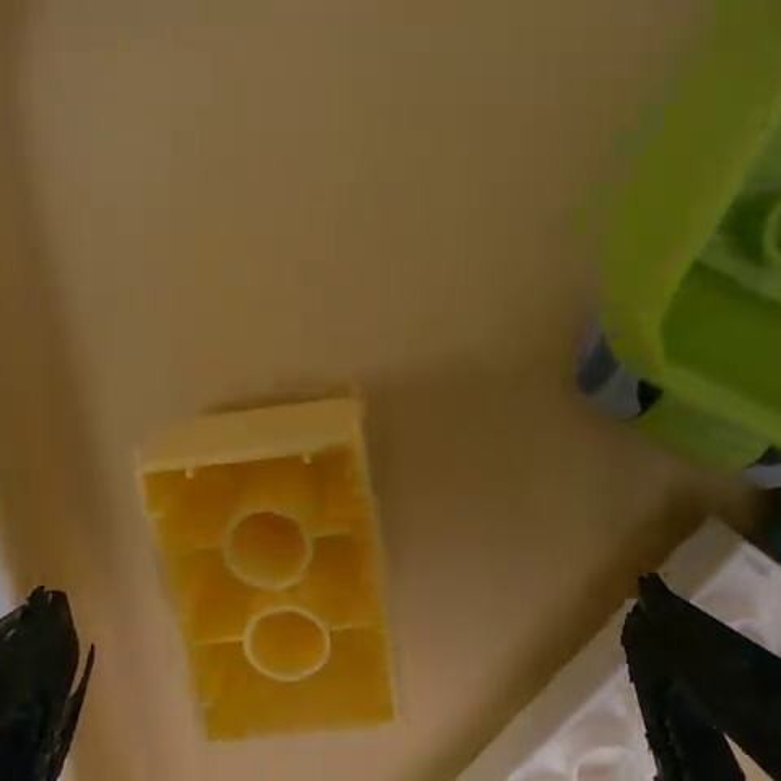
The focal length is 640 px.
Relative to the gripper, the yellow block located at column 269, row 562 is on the left.
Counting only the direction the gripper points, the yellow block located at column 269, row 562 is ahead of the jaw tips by 0.009 m.
